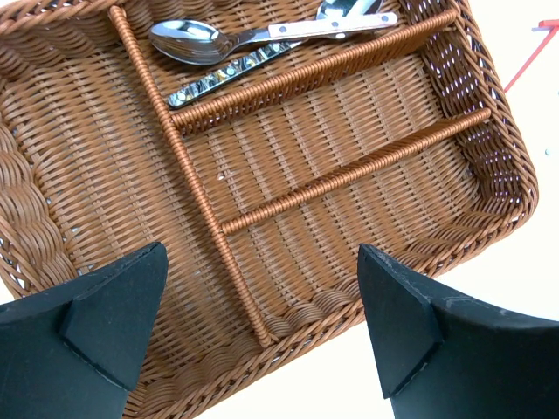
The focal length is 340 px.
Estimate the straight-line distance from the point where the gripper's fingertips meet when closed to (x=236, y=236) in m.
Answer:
0.147

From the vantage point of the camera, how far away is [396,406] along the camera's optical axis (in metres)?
0.102

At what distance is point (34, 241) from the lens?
0.752ft

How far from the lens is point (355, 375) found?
1.043ft

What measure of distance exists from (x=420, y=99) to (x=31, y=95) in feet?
1.114

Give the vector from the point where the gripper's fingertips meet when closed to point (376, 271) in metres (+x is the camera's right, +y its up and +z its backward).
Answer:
(0.042, -0.004, 0.030)

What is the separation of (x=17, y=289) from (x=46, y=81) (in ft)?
0.523

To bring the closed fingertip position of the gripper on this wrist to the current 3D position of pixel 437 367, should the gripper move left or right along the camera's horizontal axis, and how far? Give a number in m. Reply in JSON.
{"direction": "right", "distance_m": 0.042}

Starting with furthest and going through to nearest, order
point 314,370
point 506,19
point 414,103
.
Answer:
point 506,19, point 414,103, point 314,370

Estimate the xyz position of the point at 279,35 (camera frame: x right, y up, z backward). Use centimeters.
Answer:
(0.5, 14.8, -28.5)

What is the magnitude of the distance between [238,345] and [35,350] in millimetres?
221

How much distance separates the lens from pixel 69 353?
80 mm

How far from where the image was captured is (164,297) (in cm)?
27.8

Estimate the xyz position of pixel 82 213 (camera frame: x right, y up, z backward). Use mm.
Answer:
(-149, 0, -266)

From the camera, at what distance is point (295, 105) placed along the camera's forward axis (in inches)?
12.15

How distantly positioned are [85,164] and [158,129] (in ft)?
0.208

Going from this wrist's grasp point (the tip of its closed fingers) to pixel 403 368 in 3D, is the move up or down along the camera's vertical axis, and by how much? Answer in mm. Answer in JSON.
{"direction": "down", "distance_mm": 27}

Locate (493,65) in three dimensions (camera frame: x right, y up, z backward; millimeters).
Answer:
(187, 126, -288)

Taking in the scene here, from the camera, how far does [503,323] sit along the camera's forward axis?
0.063 metres

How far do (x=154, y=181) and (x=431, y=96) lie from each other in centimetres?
27.6

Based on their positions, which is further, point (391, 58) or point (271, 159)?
point (391, 58)

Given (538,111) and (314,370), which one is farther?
(538,111)

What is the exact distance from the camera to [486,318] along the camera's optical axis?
6.8cm

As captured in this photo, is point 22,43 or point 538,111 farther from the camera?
point 538,111

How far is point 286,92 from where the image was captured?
28.0 cm

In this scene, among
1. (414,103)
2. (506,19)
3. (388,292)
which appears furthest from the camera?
(506,19)

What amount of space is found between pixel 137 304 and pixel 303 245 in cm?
20.2
